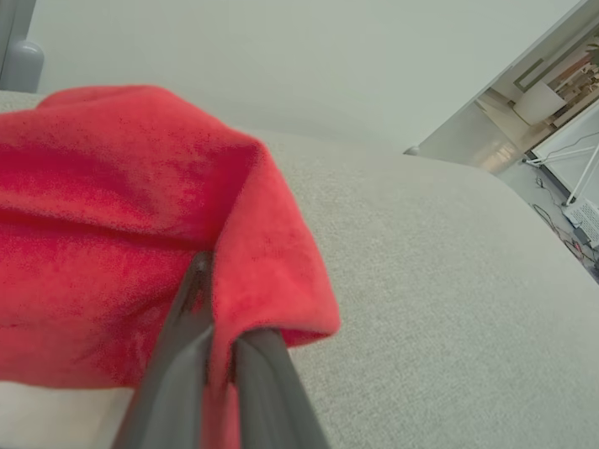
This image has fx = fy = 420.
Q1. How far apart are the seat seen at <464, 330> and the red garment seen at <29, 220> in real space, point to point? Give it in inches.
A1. 13.3 inches

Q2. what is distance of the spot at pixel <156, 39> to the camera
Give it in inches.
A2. Close to 20.8 inches.

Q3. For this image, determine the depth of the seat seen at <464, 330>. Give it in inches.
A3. Its depth is about 14.1 inches.

